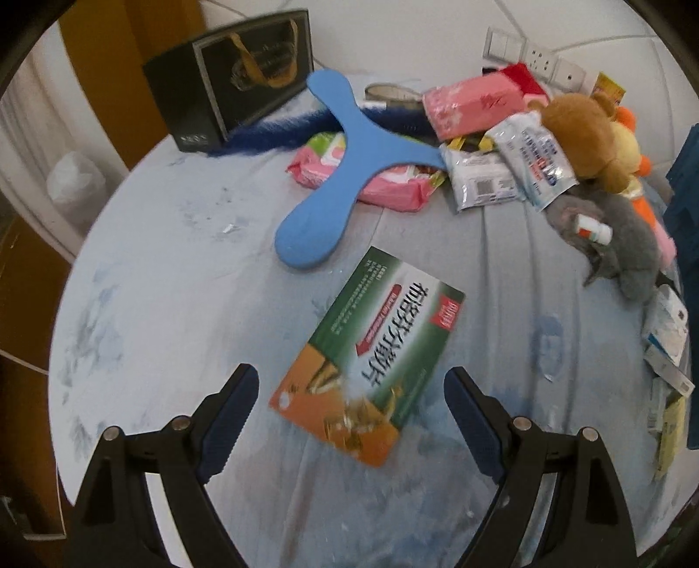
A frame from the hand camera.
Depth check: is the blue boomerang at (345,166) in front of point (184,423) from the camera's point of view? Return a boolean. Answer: false
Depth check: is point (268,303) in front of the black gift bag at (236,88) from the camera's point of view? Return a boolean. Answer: true
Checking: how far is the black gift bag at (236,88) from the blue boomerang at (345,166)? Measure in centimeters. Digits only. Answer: 22.2
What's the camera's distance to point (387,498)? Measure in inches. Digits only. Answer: 5.8
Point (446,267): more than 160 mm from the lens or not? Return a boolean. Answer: true
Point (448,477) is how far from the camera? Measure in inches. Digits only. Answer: 6.0
